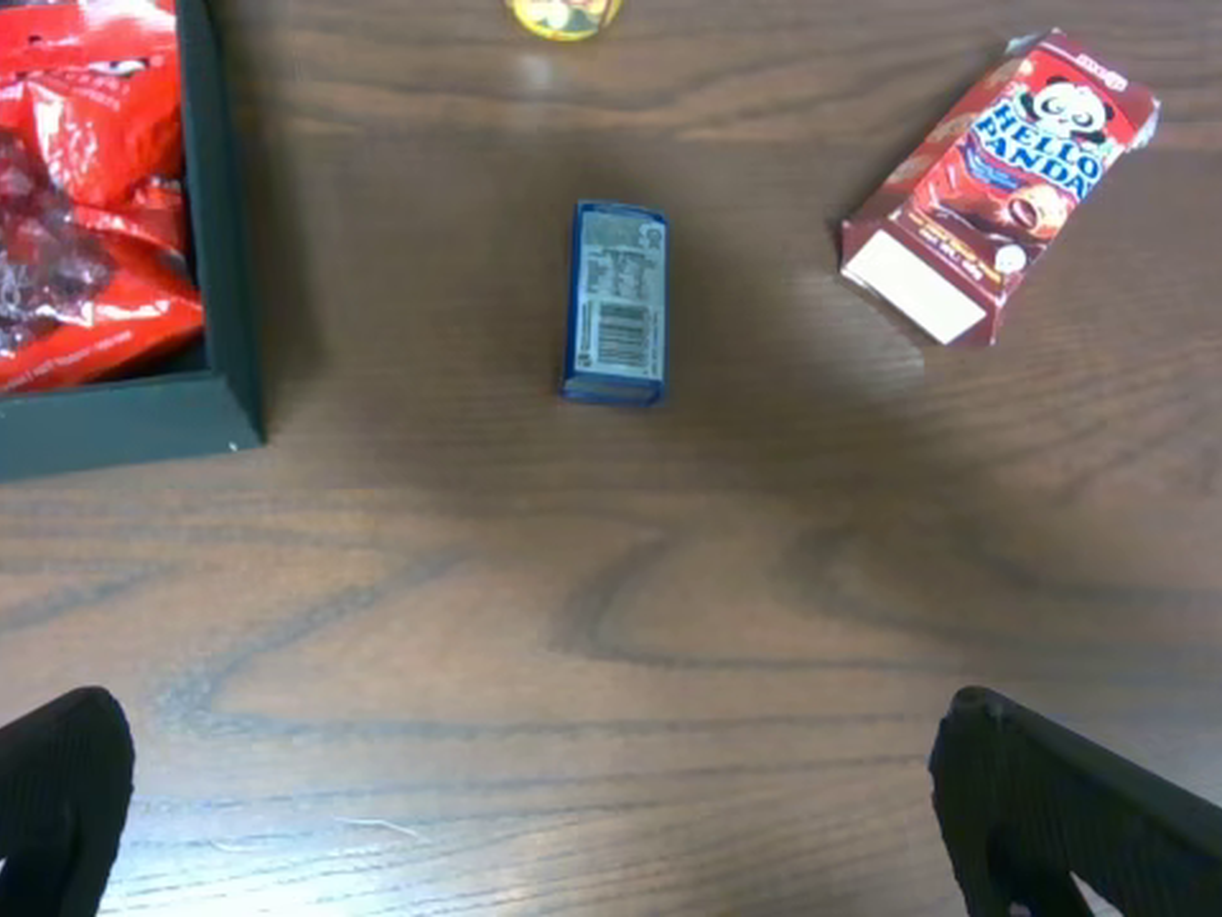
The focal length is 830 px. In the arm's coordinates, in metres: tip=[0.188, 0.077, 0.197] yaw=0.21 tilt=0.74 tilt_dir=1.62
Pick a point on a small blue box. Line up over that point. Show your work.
Small blue box: at (619, 233)
Going straight down, the gripper lands at: (444, 725)
Gap right in the image: about 0.060 m
Gap up in the image: about 0.187 m
Image right, in the arm's axes = (cos(yaw), sin(yaw)) = (cos(0.21), sin(0.21)) = (0.978, 0.208)
Image up, in the arm's axes = (-sin(yaw), cos(yaw)) = (-0.208, 0.978)
Move = gap right * image right + gap up * image up = 0.060 * (0.978, 0.208) + 0.187 * (-0.208, 0.978) = (0.020, 0.195) m
Goal = tip + move = (0.188, 0.077) + (0.020, 0.195) = (0.208, 0.272) m
Distance to move = sqrt(0.020^2 + 0.195^2) = 0.196 m
Lined up already (within 0.02 m)? 0.196 >= 0.02, so no
